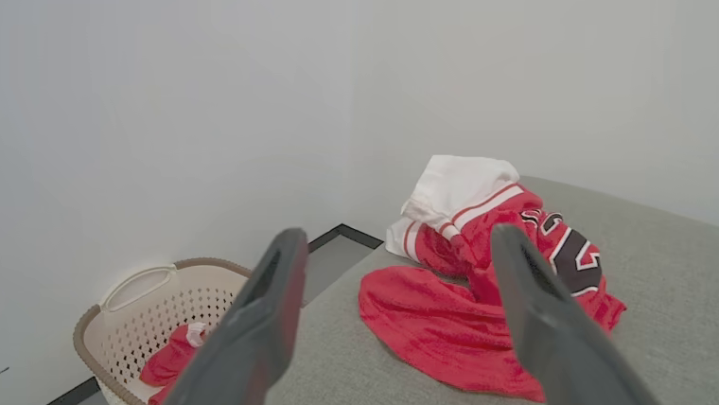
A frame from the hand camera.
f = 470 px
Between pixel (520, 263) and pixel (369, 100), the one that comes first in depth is pixel (520, 263).
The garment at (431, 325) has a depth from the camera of 31.5 centimetres.
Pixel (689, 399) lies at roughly 27.8 centimetres from the camera.
